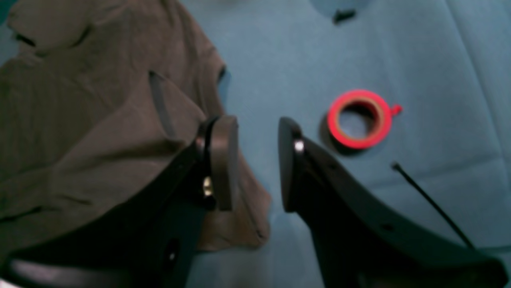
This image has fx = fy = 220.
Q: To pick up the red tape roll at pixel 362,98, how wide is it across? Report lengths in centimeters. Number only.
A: 4.8
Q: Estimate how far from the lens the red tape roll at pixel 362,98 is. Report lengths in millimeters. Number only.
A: 179
